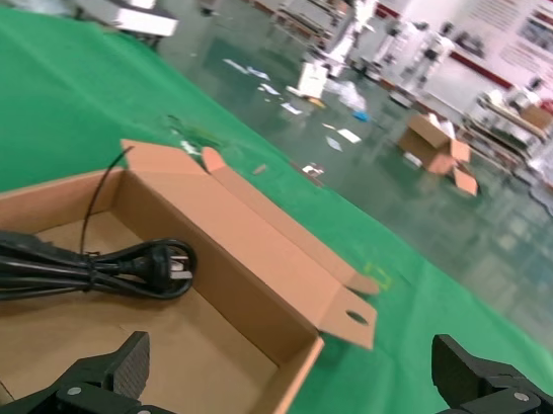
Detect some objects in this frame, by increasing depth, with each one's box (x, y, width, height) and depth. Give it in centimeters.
open cardboard box: [398, 114, 79, 81], 390.5 cm
clear plastic bag: [324, 80, 43, 32], 489.8 cm
white robot: [503, 77, 41, 36], 528.3 cm
white robot: [397, 22, 59, 75], 582.2 cm
white robot: [362, 18, 67, 64], 599.9 cm

